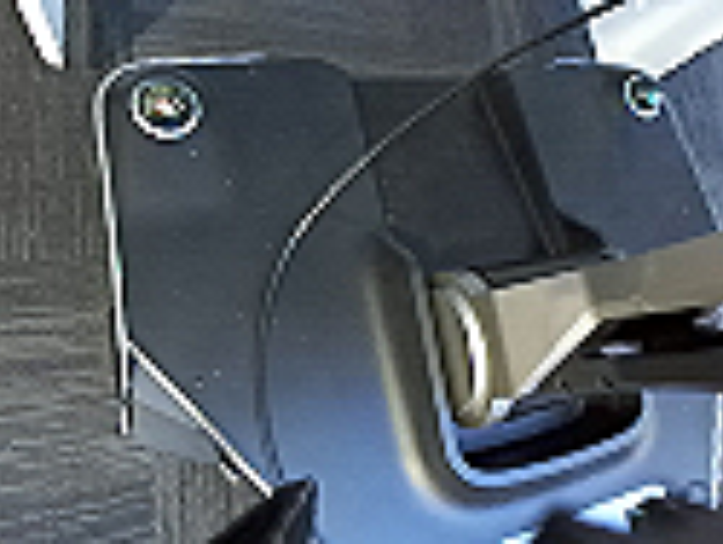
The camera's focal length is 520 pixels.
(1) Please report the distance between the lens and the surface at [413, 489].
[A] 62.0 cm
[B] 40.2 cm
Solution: B
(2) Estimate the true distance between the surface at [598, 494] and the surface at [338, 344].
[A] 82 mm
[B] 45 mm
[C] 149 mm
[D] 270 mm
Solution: D
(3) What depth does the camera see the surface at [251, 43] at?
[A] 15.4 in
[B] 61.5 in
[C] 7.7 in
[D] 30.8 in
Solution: D
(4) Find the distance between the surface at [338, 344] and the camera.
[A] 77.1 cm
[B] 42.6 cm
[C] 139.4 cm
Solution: B
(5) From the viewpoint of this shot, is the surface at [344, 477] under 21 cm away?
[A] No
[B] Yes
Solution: A
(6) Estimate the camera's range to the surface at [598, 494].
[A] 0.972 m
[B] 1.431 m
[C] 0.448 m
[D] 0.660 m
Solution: C
